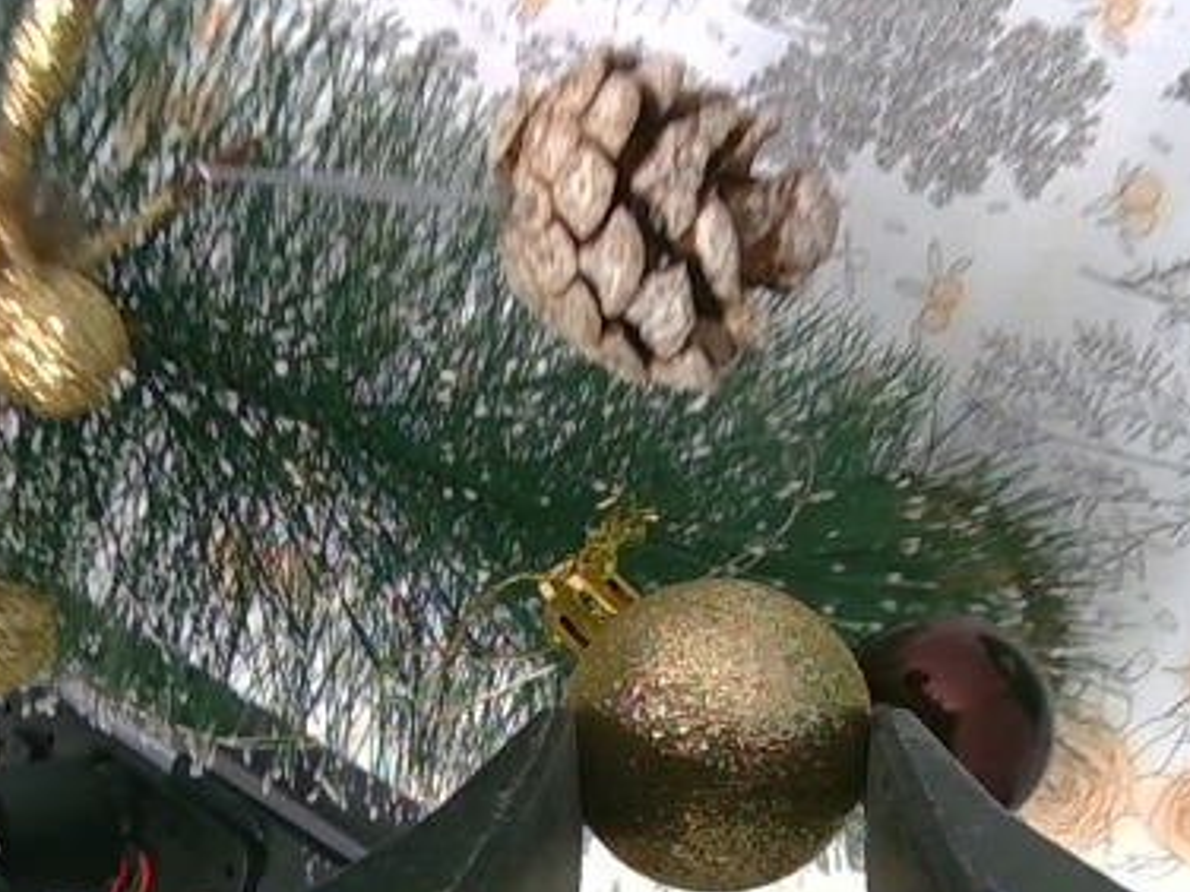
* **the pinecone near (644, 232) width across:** 35 mm
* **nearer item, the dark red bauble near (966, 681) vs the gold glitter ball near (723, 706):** The gold glitter ball
